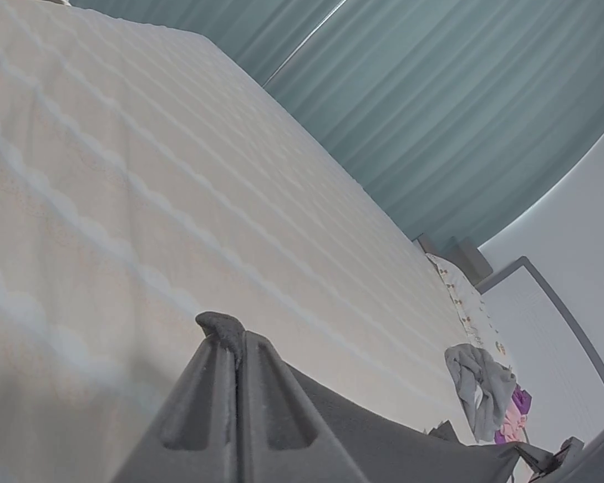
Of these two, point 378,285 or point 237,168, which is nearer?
point 237,168

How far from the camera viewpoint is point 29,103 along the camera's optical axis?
155mm

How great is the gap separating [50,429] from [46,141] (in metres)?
0.204

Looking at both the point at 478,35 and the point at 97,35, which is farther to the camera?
the point at 478,35

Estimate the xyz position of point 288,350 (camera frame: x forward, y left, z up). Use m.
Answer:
(0.266, 0.010, -0.102)

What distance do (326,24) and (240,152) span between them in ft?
3.681

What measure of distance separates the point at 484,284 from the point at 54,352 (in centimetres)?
202.8

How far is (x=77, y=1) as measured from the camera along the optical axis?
0.967m

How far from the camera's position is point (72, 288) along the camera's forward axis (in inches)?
5.32

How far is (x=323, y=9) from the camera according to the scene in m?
1.090

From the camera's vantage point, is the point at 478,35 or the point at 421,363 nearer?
the point at 421,363

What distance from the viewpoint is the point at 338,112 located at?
4.514 feet

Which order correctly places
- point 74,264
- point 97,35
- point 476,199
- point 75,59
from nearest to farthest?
point 74,264 → point 75,59 → point 97,35 → point 476,199

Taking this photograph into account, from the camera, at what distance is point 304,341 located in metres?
0.294

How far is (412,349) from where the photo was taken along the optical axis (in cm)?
53.6

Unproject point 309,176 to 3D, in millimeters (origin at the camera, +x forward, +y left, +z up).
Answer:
(686, -19, 154)

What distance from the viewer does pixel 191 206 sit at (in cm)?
27.0

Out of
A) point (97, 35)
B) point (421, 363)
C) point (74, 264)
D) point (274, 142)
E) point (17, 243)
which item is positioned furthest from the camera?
point (274, 142)

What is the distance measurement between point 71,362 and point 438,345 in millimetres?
767

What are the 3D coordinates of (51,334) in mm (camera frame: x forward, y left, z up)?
(113, 125, -55)

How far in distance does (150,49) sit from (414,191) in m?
1.562

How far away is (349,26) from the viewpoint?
1.136 meters

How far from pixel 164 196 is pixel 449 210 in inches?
72.97
